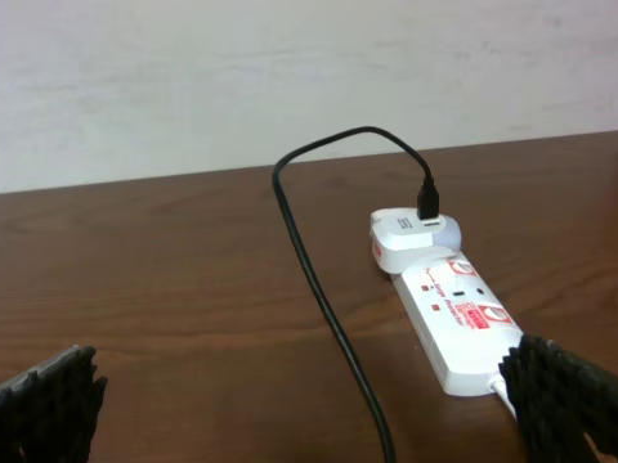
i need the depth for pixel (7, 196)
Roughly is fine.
59 centimeters
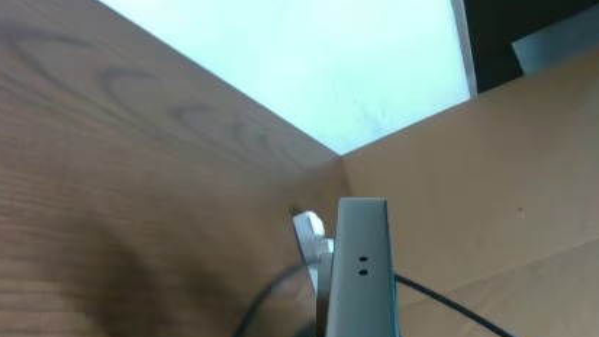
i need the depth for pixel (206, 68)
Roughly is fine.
70 centimeters
